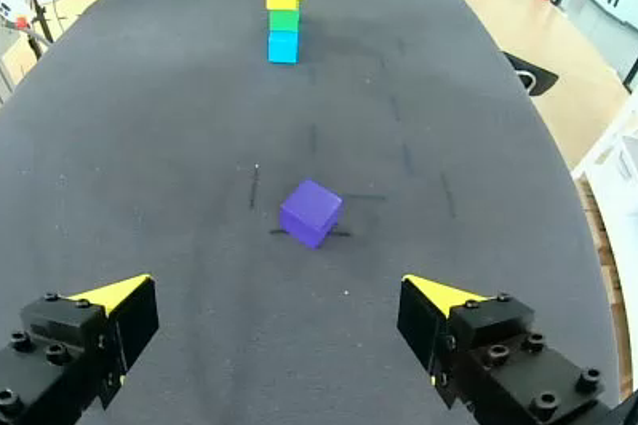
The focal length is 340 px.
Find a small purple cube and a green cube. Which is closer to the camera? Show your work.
Small purple cube: pixel (309, 213), depth ≈ 21.2 cm
Green cube: pixel (282, 21), depth ≈ 32.9 cm
Compare the depths: 21.2 < 32.9
Closer: small purple cube
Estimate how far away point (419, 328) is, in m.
0.087
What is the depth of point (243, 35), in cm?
39.5
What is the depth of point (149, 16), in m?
0.431
